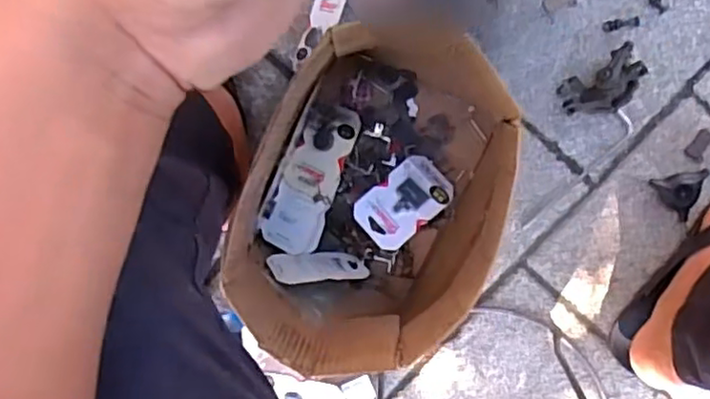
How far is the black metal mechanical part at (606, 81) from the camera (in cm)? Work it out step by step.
Opposite edges: (565, 112), (643, 63)
True size ≈ 9.5 cm
Size in the image = √((643 - 565)² + (112 - 63)²) = 92 px
Focal length ≈ 660 px
Distance = focal length × true size / size in the image = 660 × 9.5 / 92 = 68.2 cm
